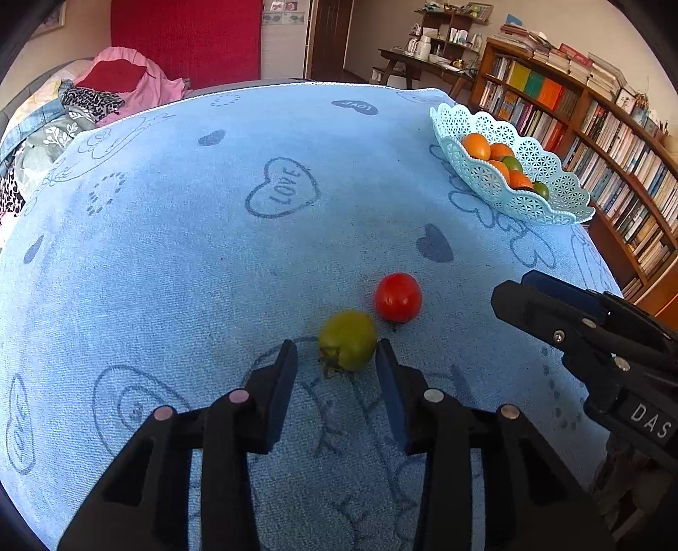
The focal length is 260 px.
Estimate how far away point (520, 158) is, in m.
0.27
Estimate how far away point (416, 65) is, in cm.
144.5
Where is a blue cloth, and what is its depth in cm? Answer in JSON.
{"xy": [194, 234], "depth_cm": 15.9}
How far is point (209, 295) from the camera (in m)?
0.14
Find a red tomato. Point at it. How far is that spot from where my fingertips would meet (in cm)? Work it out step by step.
Where the fingertips would meet: at (335, 348), depth ≈ 13.1 cm
Red tomato: at (398, 293), depth ≈ 13.2 cm
Ahead = object depth - fingertip depth = 13.2 - 13.1 = 0.1 cm
Right of the fingertips ≈ 3.3 cm
Down from the fingertips ≈ -2.8 cm
Straight-line distance = sqrt(ahead^2 + right^2 + down^2) = sqrt(0.1^2 + 3.3^2 + (-2.8)^2) = 4.3 cm
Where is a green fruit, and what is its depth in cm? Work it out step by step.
Pixel: (347, 341)
Edge pixels: (342, 311), (352, 371)
Span in the image = sqrt((352 - 342)^2 + (371 - 311)^2) = 61 px
Physical span ≈ 2.8 cm
Depth = focal length * physical span / span in the image = 260 * 2.8 / 61 = 11.9 cm
